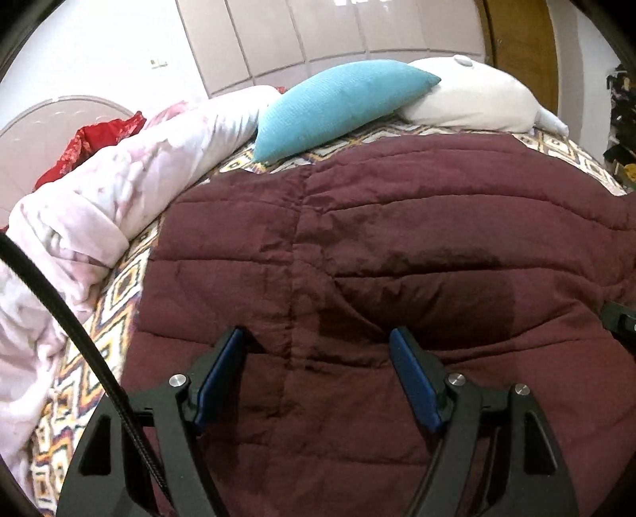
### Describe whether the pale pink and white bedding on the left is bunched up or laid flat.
It is bunched up along the left side of the bed.

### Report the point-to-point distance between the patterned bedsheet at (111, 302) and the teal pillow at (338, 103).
approx 53.3 centimeters

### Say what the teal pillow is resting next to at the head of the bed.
The teal pillow is next to a white plush pillow, which it partly overlaps.

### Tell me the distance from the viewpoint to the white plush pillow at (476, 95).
Roughly 34.5 centimeters.

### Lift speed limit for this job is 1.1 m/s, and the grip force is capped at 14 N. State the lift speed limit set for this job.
1.1 m/s

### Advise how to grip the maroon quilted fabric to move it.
Pinch an edge firmly and pull slowly.

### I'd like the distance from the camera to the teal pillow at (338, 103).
It's roughly 38.9 centimeters from the lens.

